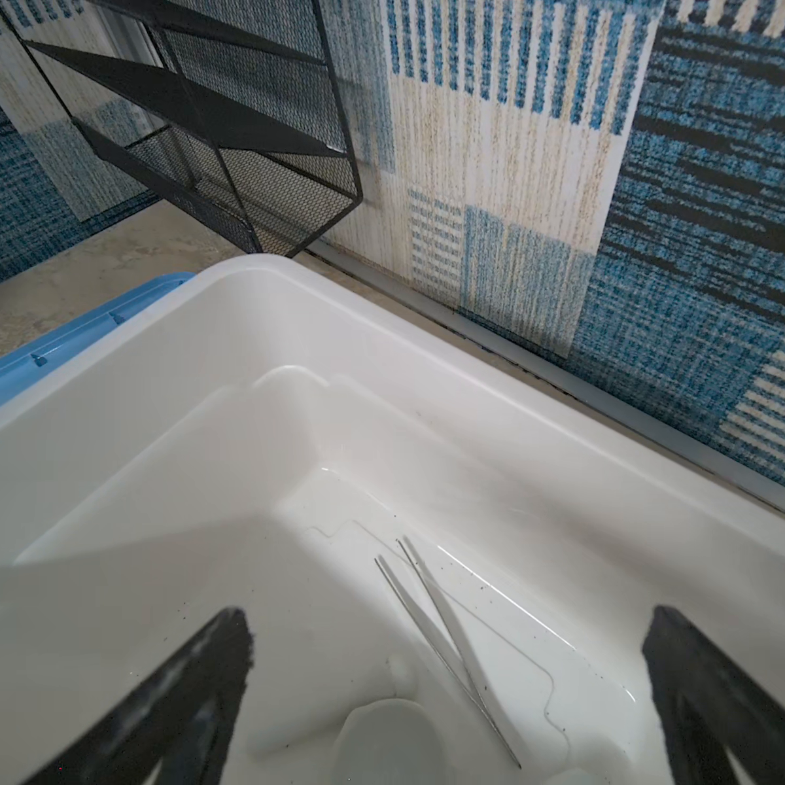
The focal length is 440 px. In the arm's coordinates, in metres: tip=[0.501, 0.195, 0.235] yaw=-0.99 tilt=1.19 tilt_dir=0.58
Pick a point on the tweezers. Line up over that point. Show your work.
Tweezers: pixel (458, 655)
Where the gripper would land: (449, 741)
Offset right in the image ≈ 0.006 m
Offset up in the image ≈ 0.040 m
Image right, in the arm's axes = (cos(yaw), sin(yaw)) = (cos(-0.99), sin(-0.99)) = (0.549, -0.836)
Image up, in the arm's axes = (-sin(yaw), cos(yaw)) = (0.836, 0.549)
Move = offset right * image right + offset up * image up = 0.006 * (0.549, -0.836) + 0.040 * (0.836, 0.549) = (0.037, 0.017) m
Target = tip + move = (0.501, 0.195) + (0.037, 0.017) = (0.538, 0.212) m
Length of the move = sqrt(0.037^2 + 0.017^2) = 0.041 m
Lined up to begin with (within 0.02 m)? 0.041 >= 0.02, so no
